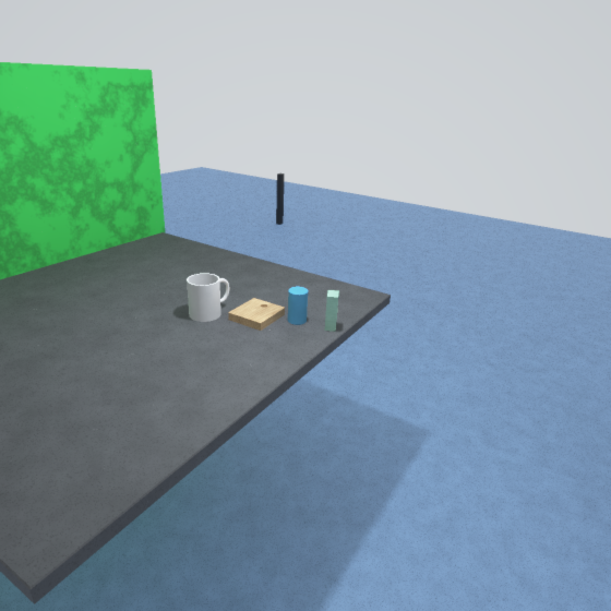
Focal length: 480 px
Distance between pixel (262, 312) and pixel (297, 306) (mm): 93
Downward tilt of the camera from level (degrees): 25
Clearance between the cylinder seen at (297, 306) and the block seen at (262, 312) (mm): 20
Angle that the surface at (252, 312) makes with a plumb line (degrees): 90
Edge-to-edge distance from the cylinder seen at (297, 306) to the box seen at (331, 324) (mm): 48
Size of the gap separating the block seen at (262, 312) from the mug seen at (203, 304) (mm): 28
